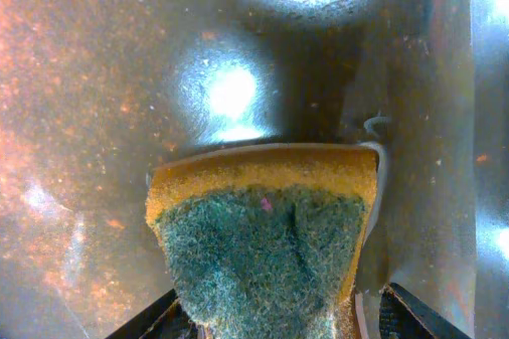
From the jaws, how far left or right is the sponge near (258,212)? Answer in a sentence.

The TCP must translate sideways to align with the sponge, by 0.6 cm to the left.

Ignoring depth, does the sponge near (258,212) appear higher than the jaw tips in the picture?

Yes.

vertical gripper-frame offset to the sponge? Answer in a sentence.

In the tool frame, the up-or-down offset from the tool line to the sponge is 3.4 cm up.

